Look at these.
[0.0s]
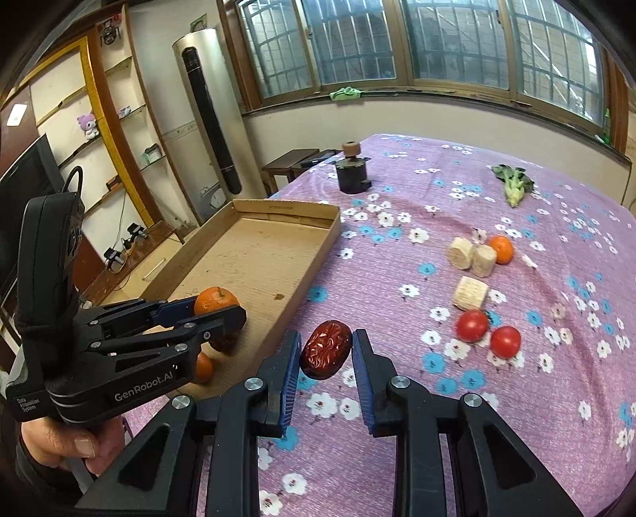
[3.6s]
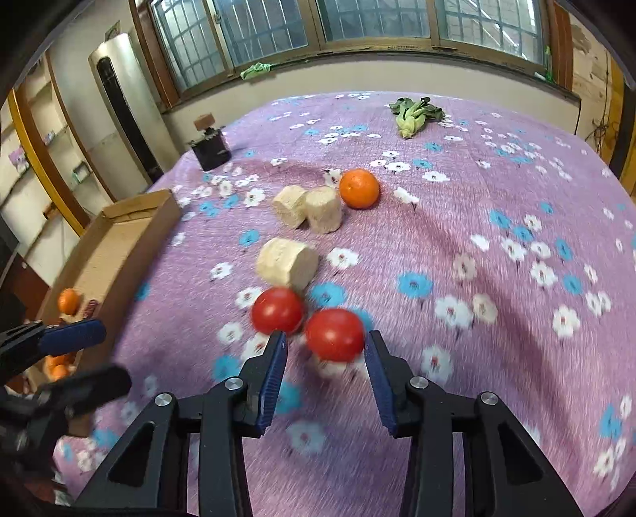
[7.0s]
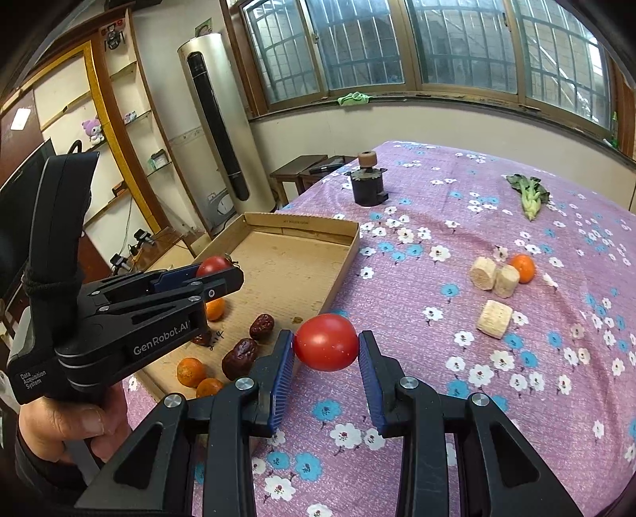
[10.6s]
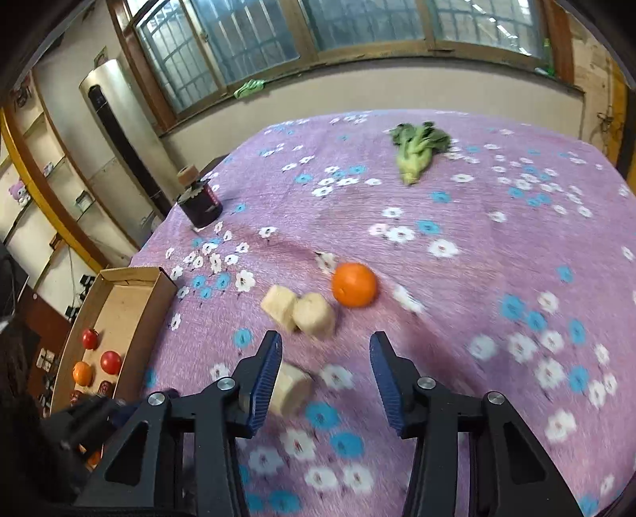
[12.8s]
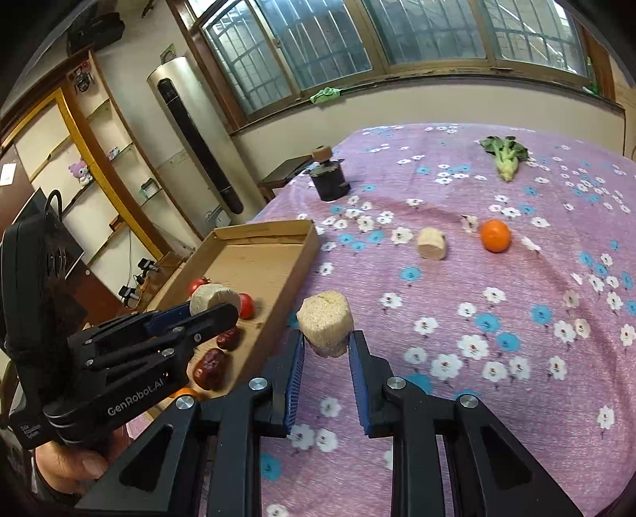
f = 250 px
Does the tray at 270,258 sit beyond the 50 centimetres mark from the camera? no
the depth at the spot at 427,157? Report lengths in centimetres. 41 centimetres
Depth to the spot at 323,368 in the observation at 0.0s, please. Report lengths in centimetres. 11 centimetres
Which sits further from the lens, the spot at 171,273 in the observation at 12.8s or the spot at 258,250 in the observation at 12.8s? the spot at 171,273 in the observation at 12.8s
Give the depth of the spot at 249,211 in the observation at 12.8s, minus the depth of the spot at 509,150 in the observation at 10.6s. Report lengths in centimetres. 169 centimetres
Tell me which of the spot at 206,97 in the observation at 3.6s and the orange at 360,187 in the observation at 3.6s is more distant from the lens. the spot at 206,97 in the observation at 3.6s
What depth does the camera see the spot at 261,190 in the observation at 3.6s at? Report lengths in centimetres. 24 centimetres
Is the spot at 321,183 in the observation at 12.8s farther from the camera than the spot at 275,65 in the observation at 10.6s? no
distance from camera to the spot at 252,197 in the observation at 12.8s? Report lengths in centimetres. 194 centimetres
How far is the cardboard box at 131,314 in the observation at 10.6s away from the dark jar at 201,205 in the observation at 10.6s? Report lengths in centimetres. 19 centimetres
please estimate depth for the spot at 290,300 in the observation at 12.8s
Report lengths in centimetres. 27 centimetres
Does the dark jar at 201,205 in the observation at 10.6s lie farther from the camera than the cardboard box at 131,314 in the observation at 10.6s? yes
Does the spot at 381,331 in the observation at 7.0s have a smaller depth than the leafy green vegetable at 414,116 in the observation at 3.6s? yes
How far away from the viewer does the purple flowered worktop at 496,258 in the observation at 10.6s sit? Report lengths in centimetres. 17 centimetres
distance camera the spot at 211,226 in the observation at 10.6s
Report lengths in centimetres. 33 centimetres
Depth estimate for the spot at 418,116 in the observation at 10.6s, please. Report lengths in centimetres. 40 centimetres
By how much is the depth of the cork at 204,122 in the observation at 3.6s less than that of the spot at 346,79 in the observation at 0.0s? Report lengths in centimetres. 100 centimetres
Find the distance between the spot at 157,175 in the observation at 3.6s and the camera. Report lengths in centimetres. 144 centimetres
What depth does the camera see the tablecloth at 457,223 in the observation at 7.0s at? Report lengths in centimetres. 31 centimetres
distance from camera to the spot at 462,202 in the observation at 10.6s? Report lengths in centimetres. 23 centimetres
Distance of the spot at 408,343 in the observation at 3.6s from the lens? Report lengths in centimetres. 13 centimetres
